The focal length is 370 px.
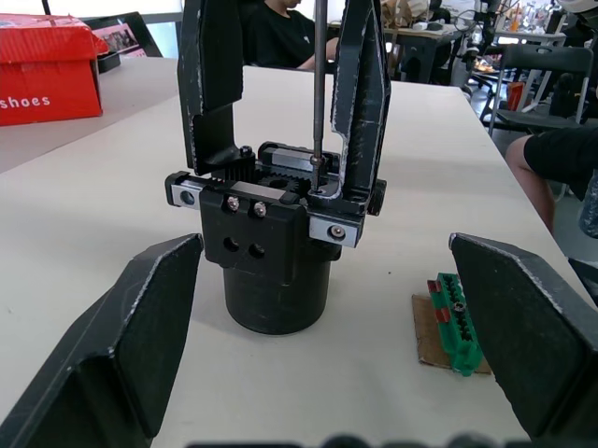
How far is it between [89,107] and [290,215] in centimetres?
37.1

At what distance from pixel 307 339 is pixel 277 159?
78 mm

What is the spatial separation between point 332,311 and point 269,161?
76 millimetres

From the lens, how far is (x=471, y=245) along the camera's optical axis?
92 millimetres

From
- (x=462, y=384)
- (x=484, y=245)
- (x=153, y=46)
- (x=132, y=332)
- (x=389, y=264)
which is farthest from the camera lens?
(x=153, y=46)

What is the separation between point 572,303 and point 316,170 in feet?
0.265

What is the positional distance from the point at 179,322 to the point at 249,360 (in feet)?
0.236

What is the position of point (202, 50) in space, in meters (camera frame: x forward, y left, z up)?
(0.117, 0.031, 0.055)

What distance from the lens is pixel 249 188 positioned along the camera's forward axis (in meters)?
0.127

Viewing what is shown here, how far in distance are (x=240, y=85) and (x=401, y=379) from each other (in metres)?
0.132

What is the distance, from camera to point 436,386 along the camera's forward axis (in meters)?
0.140

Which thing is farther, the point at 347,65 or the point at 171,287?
the point at 347,65

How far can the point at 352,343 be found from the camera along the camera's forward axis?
15.8 centimetres

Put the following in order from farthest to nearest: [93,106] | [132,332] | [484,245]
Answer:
[93,106], [484,245], [132,332]

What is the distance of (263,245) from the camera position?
4.89 inches

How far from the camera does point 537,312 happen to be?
6.7 centimetres

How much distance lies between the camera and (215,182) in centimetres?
13.3

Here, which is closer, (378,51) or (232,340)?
(378,51)

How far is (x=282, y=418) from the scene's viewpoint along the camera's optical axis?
0.421 ft

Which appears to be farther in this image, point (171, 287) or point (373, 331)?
point (373, 331)

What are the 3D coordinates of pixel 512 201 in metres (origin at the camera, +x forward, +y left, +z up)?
(0.273, -0.160, 0.015)

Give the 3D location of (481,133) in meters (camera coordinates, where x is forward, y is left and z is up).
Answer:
(0.408, -0.204, 0.099)

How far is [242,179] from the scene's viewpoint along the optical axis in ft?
0.490
